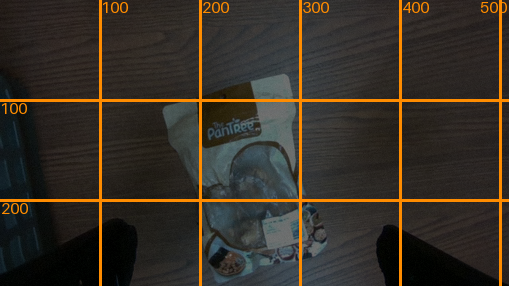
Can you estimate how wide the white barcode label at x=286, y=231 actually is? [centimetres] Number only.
4.8

